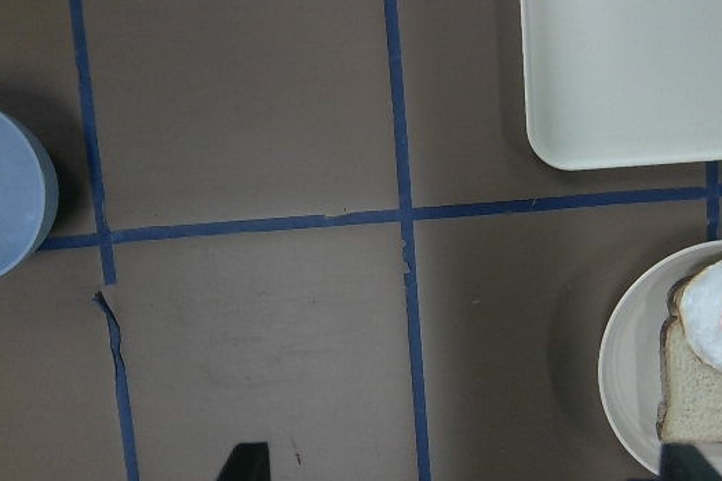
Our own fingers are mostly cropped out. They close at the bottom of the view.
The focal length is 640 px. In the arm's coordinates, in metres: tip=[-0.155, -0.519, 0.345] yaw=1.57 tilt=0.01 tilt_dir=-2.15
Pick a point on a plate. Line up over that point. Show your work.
Plate: pixel (628, 352)
Where the gripper would land: (431, 258)
Gap right in the image ≈ 0.158 m
Gap up in the image ≈ -0.076 m
Image right, in the arm's axes = (cos(yaw), sin(yaw)) = (cos(1.57), sin(1.57)) = (0.001, 1.000)
Image up, in the arm's axes = (-sin(yaw), cos(yaw)) = (-1.000, 0.001)
Move = gap right × image right + gap up × image up = 0.158 × (0.001, 1.000) + (-0.076) × (-1.000, 0.001) = (0.076, 0.158) m
New position = tip + move = (-0.155, -0.519) + (0.076, 0.158) = (-0.079, -0.361) m
Length of the move = √(0.076² + 0.158²) = 0.175 m
Lined up before the move (within 0.02 m)? 0.175 ≥ 0.02, so no
